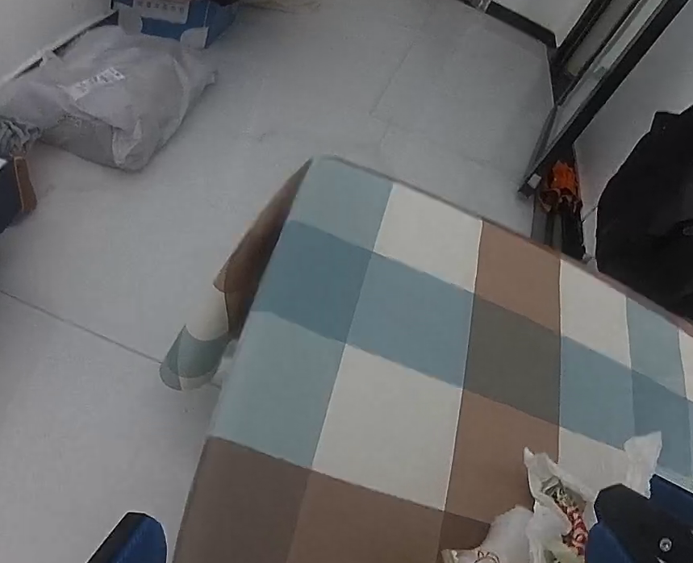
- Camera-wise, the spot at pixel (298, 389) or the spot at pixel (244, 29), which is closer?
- the spot at pixel (298, 389)
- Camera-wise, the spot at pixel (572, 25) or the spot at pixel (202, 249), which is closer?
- the spot at pixel (202, 249)
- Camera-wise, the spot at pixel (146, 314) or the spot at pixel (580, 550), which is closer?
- the spot at pixel (580, 550)
